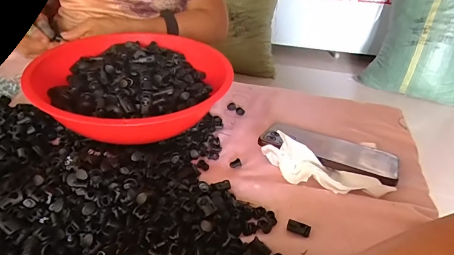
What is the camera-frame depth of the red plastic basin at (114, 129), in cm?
45.0
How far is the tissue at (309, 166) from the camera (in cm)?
37.0
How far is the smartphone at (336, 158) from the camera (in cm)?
41.8
